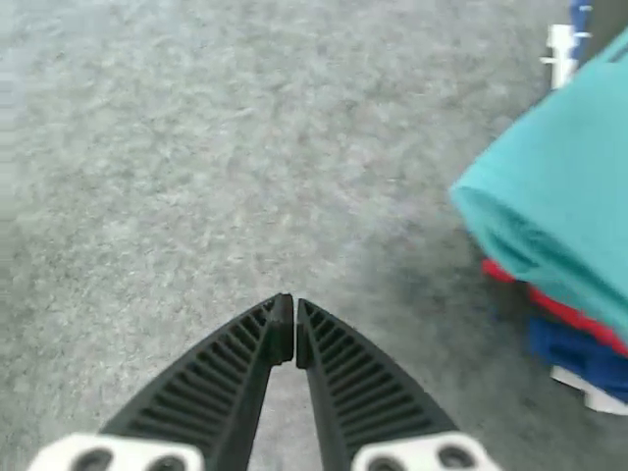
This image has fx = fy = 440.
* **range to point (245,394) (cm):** 9.5
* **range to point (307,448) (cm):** 17.7
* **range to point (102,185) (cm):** 22.6
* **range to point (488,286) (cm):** 18.7
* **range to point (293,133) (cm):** 22.2
